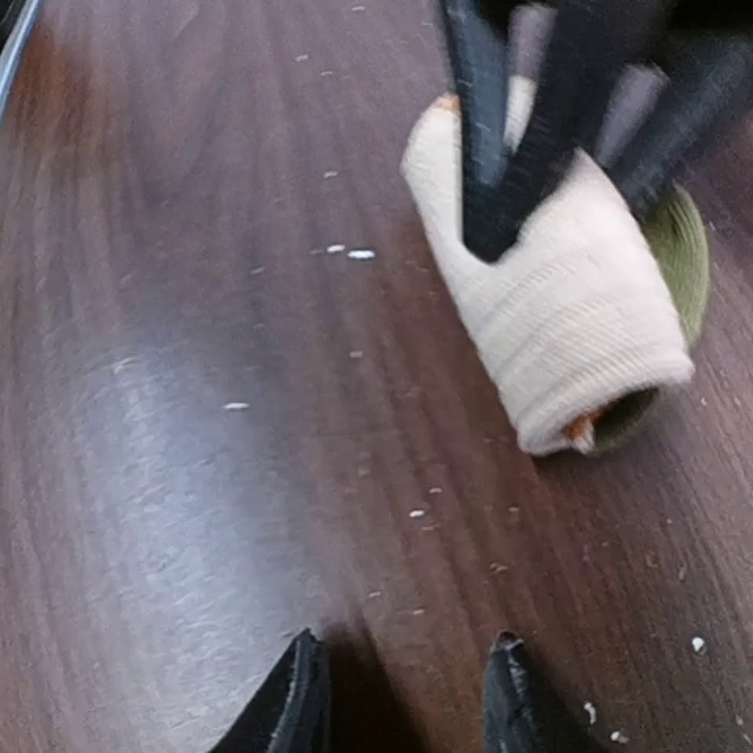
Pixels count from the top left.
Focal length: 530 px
the beige ribbed sock near (571,317) target offset from fingertips = right 3 centimeters, then up 6 centimeters, then forward 3 centimeters
